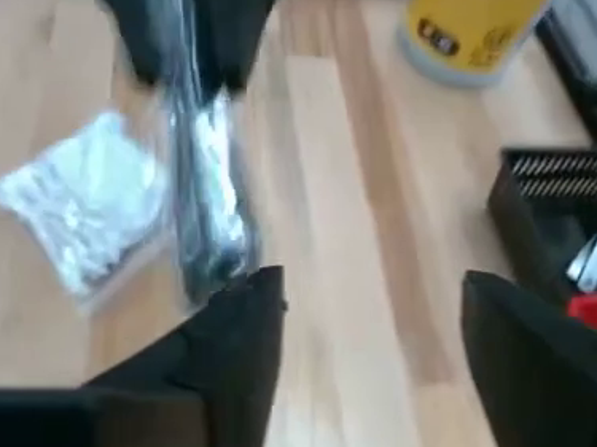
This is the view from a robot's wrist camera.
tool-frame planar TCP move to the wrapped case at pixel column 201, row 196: Left by 3.4 cm, up by 2.2 cm
